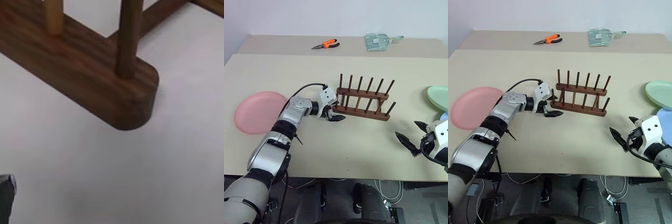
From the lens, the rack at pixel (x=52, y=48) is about 0.185 metres away.
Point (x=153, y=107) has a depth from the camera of 0.192 metres.
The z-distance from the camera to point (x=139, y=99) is 0.168 metres.
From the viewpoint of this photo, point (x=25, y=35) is 0.193 metres away.
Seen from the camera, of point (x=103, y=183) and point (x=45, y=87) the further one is point (x=45, y=87).
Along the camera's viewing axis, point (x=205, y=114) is 0.189 metres out.
